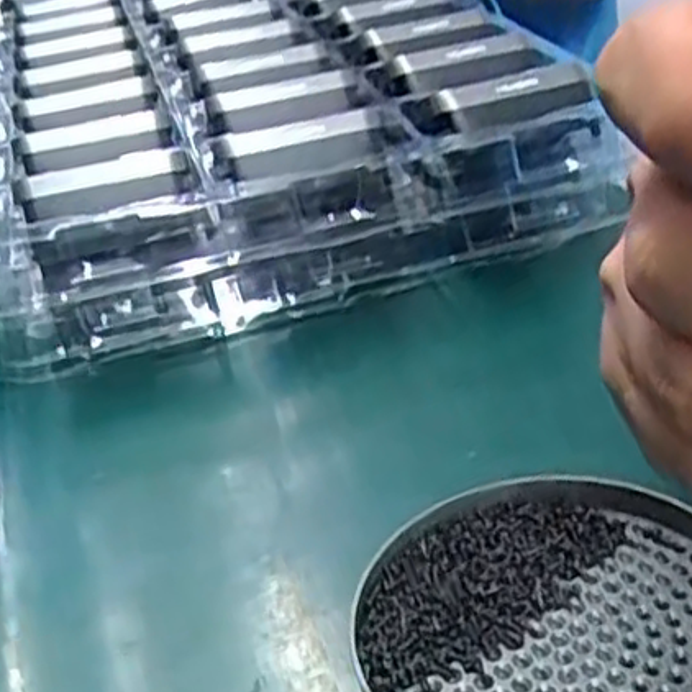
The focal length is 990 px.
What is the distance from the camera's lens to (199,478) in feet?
1.256

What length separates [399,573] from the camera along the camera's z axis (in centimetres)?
29.6

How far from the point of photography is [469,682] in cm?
26.3

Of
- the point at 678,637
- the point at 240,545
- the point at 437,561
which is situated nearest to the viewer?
the point at 678,637

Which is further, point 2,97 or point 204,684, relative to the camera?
point 2,97

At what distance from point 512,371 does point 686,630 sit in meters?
0.176

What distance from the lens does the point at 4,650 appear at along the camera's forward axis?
0.999 feet

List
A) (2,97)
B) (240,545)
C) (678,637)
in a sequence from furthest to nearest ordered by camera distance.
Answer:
(2,97), (240,545), (678,637)

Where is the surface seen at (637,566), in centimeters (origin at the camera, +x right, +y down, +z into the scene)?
(8.7, 6.6, 29.3)

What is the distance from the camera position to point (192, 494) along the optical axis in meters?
0.373

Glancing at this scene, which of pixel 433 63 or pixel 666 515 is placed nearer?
pixel 666 515

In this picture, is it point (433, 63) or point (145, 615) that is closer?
point (145, 615)

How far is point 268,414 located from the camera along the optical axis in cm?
42.0

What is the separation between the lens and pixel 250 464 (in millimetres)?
385

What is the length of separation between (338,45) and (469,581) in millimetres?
374

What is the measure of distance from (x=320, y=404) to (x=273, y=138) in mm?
118

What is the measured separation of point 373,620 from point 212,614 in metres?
0.064

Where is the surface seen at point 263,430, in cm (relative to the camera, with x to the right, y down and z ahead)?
(-3.4, 3.5, 41.0)

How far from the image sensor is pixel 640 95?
0.179 meters

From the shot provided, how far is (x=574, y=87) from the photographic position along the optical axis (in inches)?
17.71

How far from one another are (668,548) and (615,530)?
0.054 feet

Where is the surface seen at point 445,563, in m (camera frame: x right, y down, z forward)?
(0.030, 0.066, 0.298)

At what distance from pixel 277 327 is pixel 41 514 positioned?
0.142 metres
